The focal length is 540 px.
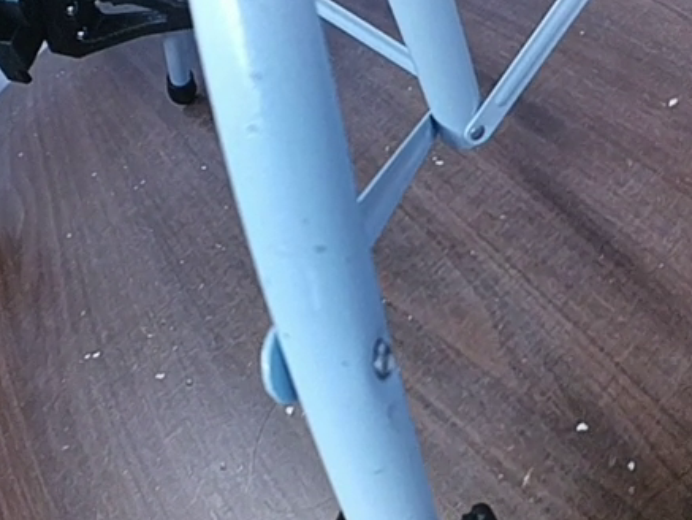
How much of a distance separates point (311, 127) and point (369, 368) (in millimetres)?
27

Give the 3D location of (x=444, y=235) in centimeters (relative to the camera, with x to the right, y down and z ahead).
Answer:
(4.0, -1.0, 21.8)

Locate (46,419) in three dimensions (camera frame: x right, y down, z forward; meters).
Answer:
(-0.165, 0.086, 0.255)

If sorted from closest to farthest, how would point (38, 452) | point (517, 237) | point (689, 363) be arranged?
point (689, 363)
point (517, 237)
point (38, 452)

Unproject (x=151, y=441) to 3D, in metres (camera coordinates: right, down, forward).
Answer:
(-0.089, 0.081, 0.223)

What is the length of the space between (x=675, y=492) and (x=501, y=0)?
0.876 ft

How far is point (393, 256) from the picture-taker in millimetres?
222

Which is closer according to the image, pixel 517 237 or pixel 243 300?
pixel 517 237

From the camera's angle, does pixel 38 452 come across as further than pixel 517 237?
Yes

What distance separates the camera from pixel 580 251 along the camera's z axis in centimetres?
19.1

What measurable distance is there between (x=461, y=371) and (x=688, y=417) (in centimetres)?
8.2

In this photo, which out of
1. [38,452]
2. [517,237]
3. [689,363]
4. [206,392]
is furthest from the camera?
[38,452]

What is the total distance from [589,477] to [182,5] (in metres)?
0.256

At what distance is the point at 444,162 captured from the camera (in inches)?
9.26

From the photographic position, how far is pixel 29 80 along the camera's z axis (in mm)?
237

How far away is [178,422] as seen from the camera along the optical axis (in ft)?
0.730

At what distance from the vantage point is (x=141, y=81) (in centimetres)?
38.5

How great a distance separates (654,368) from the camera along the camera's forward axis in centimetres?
15.9

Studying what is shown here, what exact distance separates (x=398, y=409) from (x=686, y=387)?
142mm

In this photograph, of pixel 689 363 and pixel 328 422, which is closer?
pixel 328 422

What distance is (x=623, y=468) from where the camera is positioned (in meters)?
0.149

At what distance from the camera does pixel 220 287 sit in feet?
0.818

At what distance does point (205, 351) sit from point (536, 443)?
14.6 centimetres
